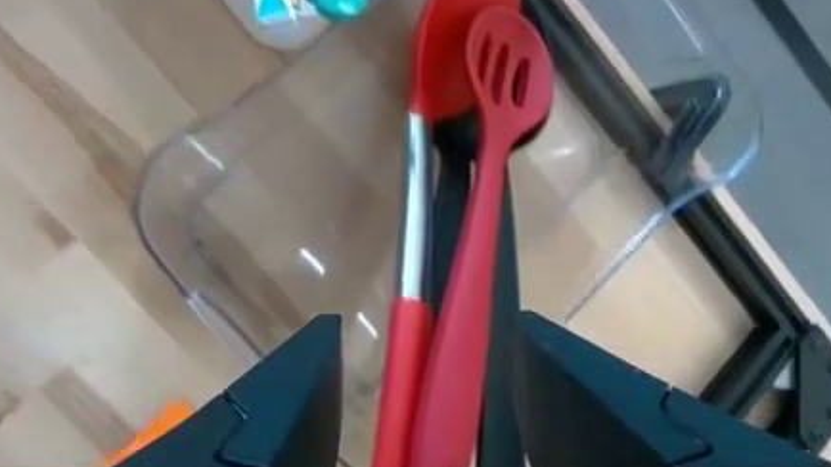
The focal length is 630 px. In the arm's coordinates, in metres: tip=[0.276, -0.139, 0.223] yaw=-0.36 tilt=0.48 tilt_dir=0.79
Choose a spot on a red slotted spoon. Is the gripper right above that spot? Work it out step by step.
Red slotted spoon: pixel (510, 69)
Spot straight below the gripper: (307, 306)
Error right in the picture ≈ 0.101 m
Error up in the picture ≈ 0.124 m
Picture right, in the arm's axes = (cos(yaw), sin(yaw)) = (cos(-0.36), sin(-0.36)) = (0.936, -0.352)
Picture up, in the arm's axes = (-sin(yaw), cos(yaw)) = (0.352, 0.936)
Move = error right × picture right + error up × picture up = 0.101 × (0.936, -0.352) + 0.124 × (0.352, 0.936) = (0.138, 0.081) m
Goal = tip + move = (0.276, -0.139) + (0.138, 0.081) = (0.414, -0.058) m
Distance to move = √(0.138² + 0.081²) = 0.160 m
Lined up (within 0.02 m)? 0.160 ≥ 0.02, so no
